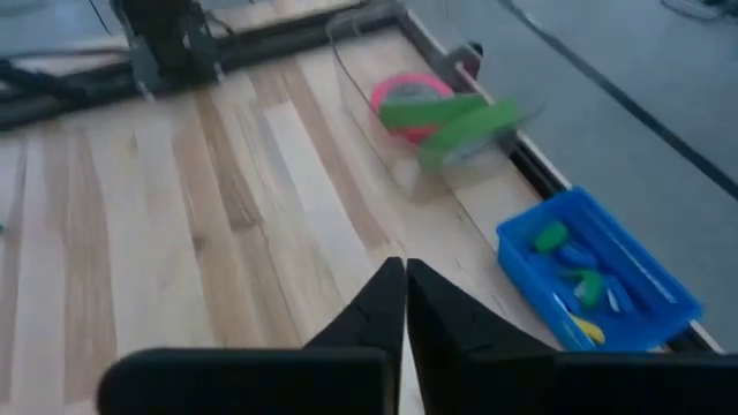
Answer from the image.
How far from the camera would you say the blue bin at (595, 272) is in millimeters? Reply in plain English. About 387 mm from the camera.
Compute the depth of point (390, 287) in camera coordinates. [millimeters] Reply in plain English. The camera is 84 mm from point (390, 287).
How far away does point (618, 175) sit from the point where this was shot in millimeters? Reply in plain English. The camera is 1577 mm from point (618, 175).
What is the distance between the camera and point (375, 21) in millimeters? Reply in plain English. 637 mm from the camera.
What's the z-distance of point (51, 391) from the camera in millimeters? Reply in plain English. The camera is 340 mm from point (51, 391).
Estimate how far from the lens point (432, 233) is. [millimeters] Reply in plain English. I'd say 429 mm.
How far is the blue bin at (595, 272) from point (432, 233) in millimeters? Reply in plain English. I'd say 172 mm.
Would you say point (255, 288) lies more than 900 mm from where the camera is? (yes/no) no
